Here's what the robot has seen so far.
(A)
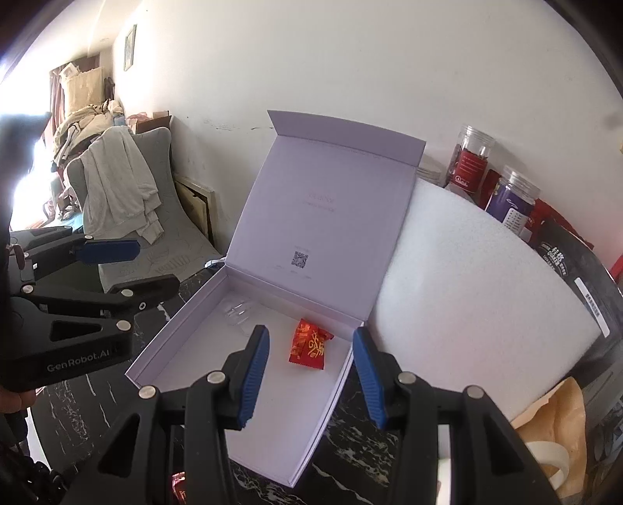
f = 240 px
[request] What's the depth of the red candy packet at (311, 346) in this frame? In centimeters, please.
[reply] 29.6
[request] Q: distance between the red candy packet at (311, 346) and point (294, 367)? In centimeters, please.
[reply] 4.0
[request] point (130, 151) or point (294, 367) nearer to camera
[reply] point (294, 367)
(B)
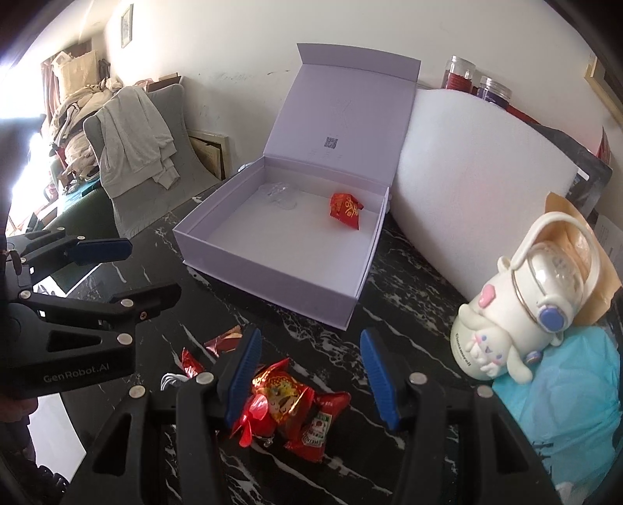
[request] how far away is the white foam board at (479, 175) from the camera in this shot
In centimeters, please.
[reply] 22.3
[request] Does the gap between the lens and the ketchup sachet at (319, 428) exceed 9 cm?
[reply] Yes
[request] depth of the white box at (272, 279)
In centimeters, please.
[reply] 23.2
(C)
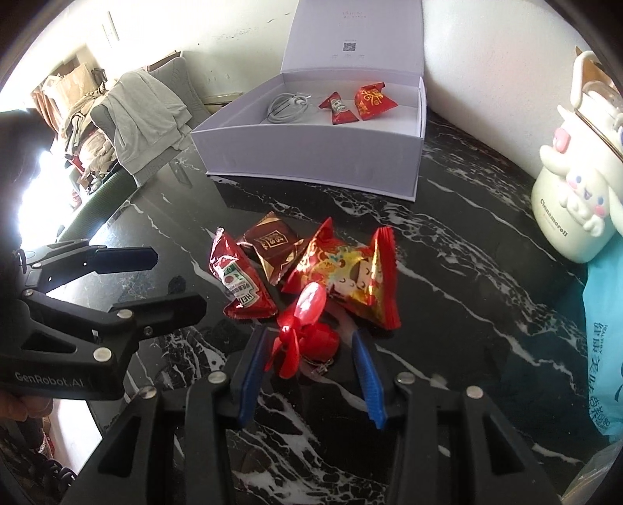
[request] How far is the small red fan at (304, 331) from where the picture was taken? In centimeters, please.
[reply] 11.2
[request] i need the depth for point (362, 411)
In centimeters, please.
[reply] 10.9
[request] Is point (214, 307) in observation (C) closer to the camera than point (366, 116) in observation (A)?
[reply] Yes
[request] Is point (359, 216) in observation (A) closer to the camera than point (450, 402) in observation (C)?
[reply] No
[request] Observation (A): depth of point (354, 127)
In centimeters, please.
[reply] 26.5
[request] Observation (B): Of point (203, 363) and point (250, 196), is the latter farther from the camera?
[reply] Yes
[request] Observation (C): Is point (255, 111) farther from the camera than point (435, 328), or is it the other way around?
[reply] point (255, 111)
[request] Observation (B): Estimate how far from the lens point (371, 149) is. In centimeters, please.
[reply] 33.5
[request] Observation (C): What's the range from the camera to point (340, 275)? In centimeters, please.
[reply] 12.0
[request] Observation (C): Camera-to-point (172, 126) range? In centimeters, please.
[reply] 67.1
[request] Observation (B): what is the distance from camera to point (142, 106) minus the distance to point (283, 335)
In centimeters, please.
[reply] 34.2
